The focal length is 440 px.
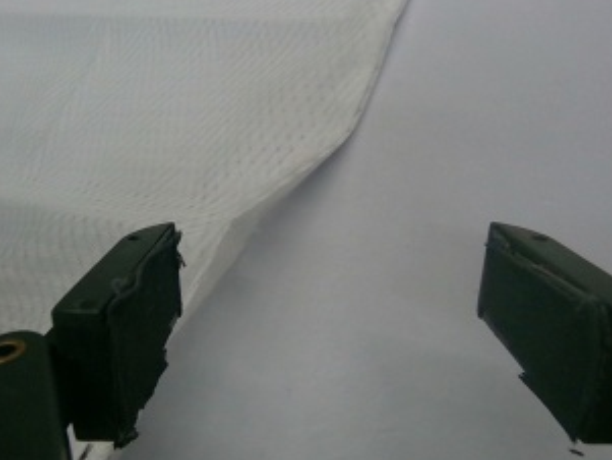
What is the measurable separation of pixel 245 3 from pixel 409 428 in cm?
24.9

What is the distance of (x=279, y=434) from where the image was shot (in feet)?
0.522

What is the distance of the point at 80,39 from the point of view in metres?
0.300

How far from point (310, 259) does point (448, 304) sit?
0.187 feet

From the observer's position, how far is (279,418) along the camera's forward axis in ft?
0.531

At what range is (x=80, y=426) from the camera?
0.071 metres

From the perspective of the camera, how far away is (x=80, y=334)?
0.217 feet

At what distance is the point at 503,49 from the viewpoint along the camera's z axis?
0.671 ft

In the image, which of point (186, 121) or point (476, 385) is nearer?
point (476, 385)

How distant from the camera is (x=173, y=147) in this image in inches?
9.18

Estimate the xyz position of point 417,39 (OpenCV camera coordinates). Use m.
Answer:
(0.056, -0.095, 0.220)

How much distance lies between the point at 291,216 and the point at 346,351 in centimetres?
6.3

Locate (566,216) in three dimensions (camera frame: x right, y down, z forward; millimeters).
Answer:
(97, -5, 166)

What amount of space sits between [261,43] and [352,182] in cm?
11.0

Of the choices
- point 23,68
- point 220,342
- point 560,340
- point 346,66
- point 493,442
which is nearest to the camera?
point 560,340

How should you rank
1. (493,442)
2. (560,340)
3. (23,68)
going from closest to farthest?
(560,340) → (493,442) → (23,68)

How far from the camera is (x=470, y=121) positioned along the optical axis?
0.193m

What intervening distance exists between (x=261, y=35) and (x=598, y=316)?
232mm

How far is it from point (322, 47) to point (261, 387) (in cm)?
17.2

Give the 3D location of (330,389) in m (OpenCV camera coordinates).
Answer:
(0.009, 0.058, 0.162)

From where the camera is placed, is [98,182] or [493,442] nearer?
[493,442]

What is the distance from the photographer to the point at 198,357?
17.9cm

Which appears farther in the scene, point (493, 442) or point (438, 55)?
point (438, 55)
